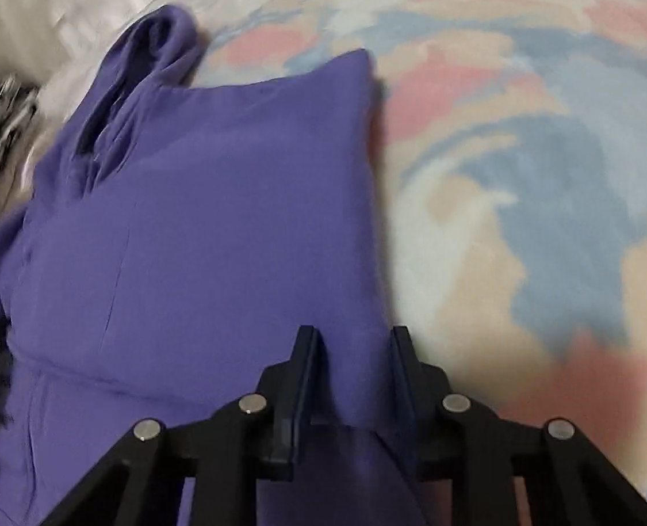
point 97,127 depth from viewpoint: 30.7 cm
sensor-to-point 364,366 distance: 10.8 cm
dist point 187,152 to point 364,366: 17.7 cm
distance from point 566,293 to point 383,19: 25.0 cm
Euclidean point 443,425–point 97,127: 40.6 cm
